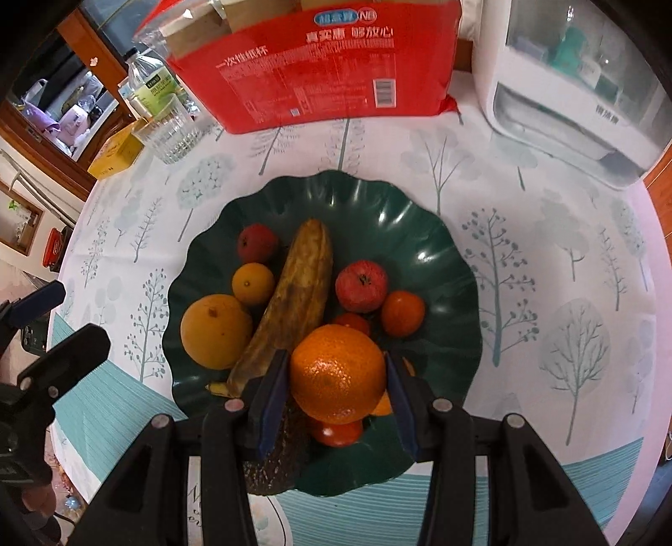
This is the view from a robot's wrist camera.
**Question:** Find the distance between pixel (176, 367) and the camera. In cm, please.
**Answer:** 17.6 centimeters

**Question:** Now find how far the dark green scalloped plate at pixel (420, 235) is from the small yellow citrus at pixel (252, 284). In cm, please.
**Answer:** 12.1 centimeters

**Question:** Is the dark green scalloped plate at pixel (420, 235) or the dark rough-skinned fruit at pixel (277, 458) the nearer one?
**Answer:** the dark rough-skinned fruit

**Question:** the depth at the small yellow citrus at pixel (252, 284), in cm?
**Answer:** 16.7 centimeters

